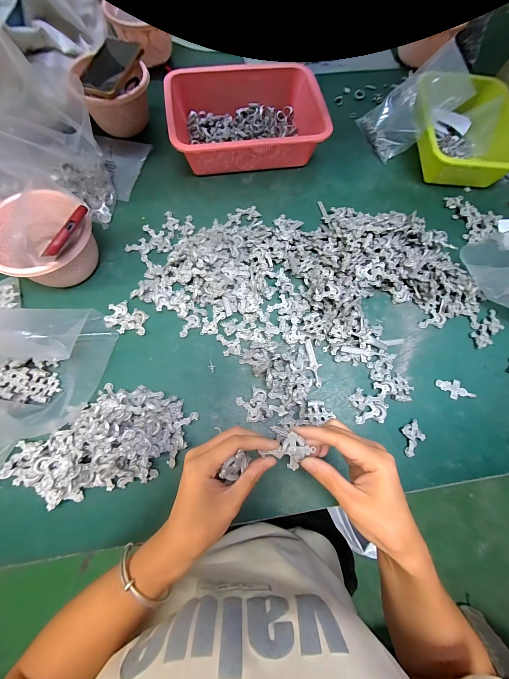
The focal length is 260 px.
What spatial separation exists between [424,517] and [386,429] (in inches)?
38.93

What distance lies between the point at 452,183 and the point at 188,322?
636 mm

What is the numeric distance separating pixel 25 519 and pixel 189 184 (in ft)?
1.981

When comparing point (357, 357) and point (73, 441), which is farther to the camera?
point (357, 357)

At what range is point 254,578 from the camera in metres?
0.253

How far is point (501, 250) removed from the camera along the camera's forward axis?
50.2cm

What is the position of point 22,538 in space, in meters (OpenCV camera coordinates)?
(-0.289, 0.248, 0.321)

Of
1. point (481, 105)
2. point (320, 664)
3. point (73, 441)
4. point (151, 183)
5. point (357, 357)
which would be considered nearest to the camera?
point (320, 664)

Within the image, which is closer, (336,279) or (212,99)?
(336,279)

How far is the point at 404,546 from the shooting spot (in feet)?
0.677

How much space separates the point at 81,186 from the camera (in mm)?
461

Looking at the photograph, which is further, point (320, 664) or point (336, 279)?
point (336, 279)

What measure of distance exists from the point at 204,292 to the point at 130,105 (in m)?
0.406

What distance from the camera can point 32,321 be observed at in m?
0.361

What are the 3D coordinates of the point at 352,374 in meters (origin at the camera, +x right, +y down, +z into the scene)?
(0.156, 0.056, 0.411)

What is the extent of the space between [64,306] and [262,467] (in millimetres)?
421

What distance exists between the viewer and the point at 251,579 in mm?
250

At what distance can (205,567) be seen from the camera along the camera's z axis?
10.90 inches

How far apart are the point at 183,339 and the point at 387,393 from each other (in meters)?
0.331

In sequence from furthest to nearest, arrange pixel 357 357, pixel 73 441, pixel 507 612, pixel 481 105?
1. pixel 507 612
2. pixel 481 105
3. pixel 357 357
4. pixel 73 441

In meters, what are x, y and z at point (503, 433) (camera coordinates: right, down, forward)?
(0.372, 0.140, 0.385)

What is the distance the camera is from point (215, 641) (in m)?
0.179

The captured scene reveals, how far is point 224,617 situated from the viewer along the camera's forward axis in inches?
7.73
